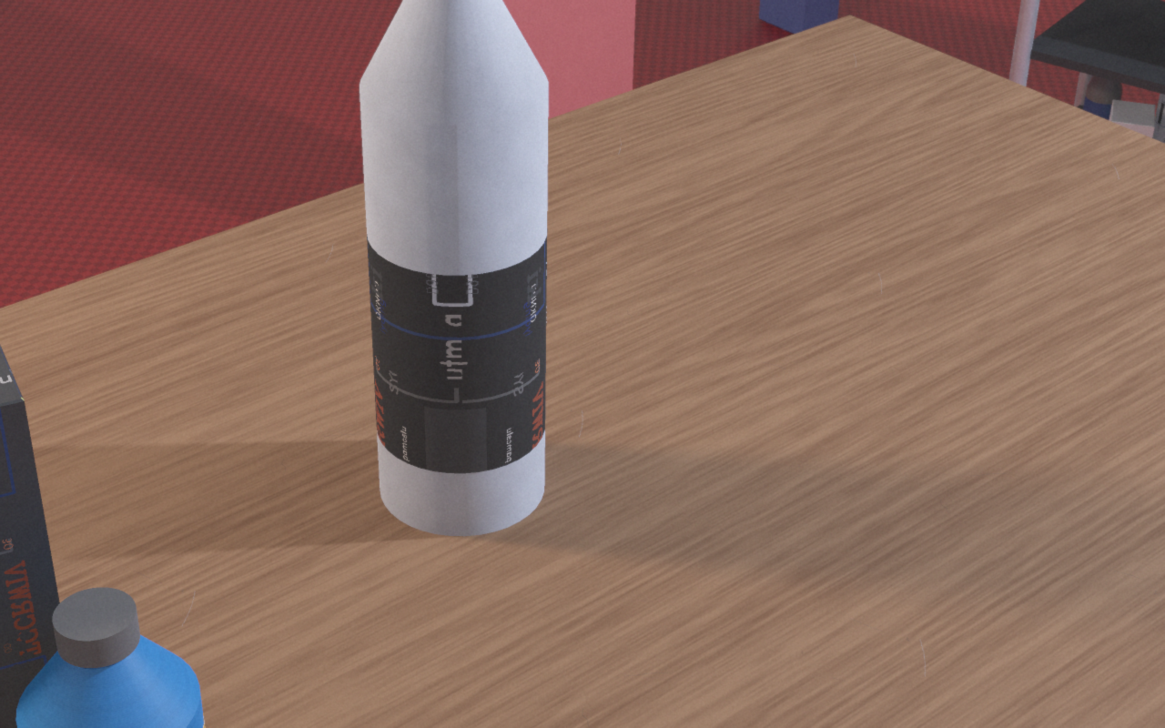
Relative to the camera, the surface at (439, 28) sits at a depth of 817 millimeters.
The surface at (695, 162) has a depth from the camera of 1312 millimeters.
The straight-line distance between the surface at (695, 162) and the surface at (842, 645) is 515 millimeters.
